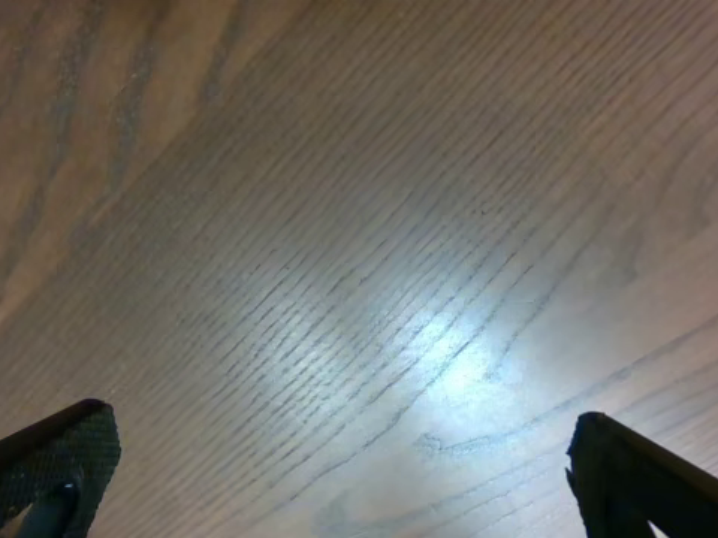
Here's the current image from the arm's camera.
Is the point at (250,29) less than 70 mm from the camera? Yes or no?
No

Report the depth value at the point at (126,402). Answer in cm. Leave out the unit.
22.2

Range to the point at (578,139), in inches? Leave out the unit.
7.6

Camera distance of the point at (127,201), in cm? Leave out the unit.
18.5

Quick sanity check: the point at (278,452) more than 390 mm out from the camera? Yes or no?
No

